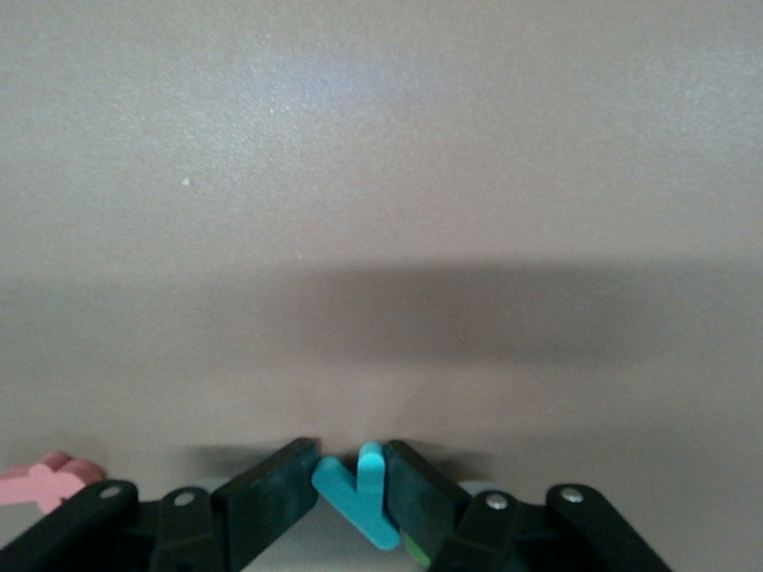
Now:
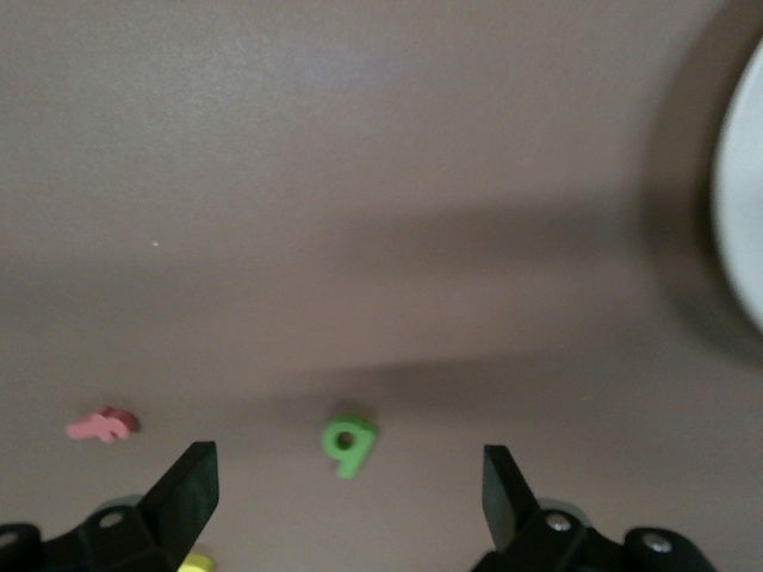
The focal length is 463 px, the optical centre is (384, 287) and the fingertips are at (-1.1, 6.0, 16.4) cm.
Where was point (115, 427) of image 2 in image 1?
[67, 488]
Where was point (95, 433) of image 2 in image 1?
[34, 497]
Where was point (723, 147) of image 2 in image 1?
out of view
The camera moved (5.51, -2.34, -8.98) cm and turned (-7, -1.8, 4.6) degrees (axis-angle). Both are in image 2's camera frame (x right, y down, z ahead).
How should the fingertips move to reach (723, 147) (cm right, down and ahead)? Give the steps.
In image 1: out of view, so can't triangulate
Depth: about 17.2 cm
Right of the camera = (x - centre x) * depth / focal length = (723 - 384) * 17.2 / 463 = 12.6 cm
Down from the camera = (y - centre y) * depth / focal length = (147 - 287) * 17.2 / 463 = -5.2 cm
From the fingertips = (right, down, depth) - fingertips = (12.6, -5.2, 17.2) - (-1.1, 6.0, 16.4) = (13.7, -11.2, 0.8) cm
Is that point where the fingertips would close? no
